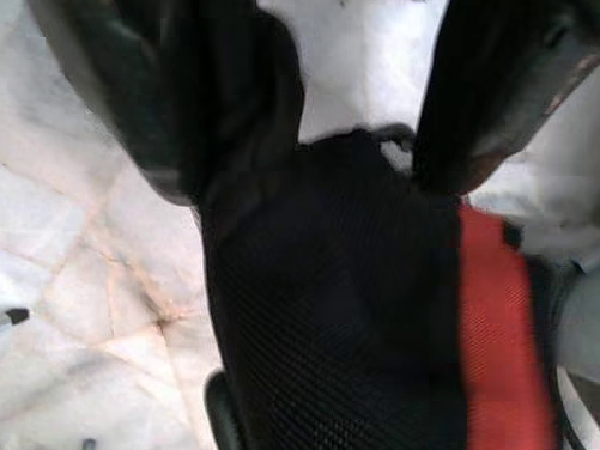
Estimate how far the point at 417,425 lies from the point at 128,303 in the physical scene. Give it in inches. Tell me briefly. Around 34.2 inches.
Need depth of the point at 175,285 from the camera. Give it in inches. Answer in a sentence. Its depth is about 33.9 inches.
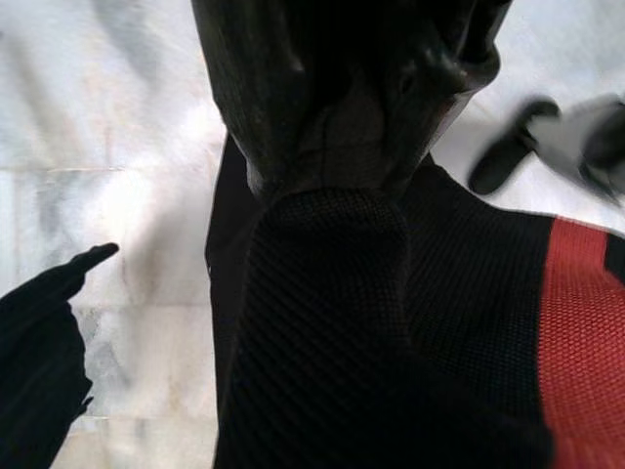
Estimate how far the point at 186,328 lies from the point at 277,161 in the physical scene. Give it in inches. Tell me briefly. Around 31.1 inches.
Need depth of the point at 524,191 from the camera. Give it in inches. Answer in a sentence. Its depth is about 26.7 inches.
